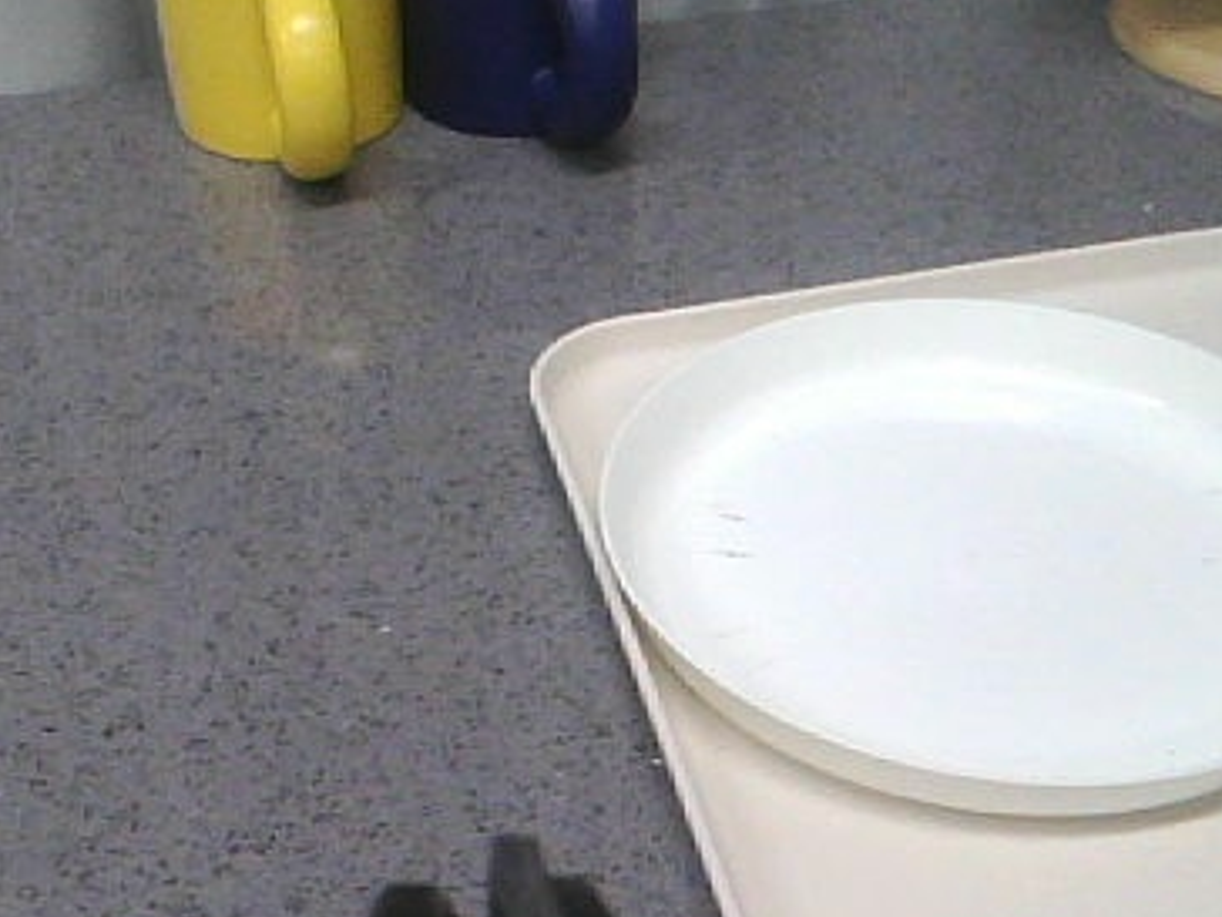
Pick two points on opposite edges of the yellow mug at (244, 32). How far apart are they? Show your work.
Real span ≈ 8.3 cm
Endpoints: (161, 36), (396, 26)
Span in the image = √((396 - 161)² + (36 - 26)²) = 235 px
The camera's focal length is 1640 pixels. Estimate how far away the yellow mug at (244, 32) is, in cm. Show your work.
Distance = focal length · real span / span in the image = 1640 · 8.3 / 235 = 57.9 cm
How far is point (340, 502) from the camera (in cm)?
44.1
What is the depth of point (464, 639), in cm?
39.7
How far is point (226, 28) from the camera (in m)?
0.564
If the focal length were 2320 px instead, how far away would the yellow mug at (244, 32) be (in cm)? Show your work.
Distance = focal length · real span / span in the image = 2320 · 8.3 / 235 = 81.9 cm
